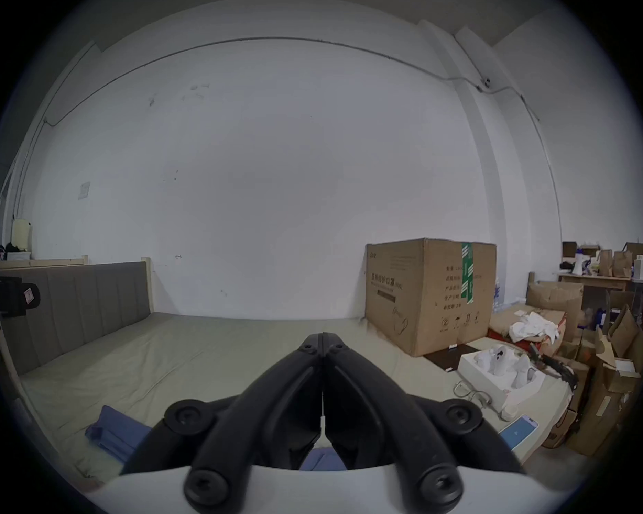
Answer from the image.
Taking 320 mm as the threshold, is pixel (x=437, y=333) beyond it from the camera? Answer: Yes.
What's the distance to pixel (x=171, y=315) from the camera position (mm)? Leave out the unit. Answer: 1003
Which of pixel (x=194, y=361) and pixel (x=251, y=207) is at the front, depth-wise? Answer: pixel (x=194, y=361)
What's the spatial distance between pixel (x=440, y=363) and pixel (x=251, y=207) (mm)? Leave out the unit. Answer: 1295
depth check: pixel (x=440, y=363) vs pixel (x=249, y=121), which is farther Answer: pixel (x=249, y=121)
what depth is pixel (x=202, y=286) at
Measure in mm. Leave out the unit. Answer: 1111
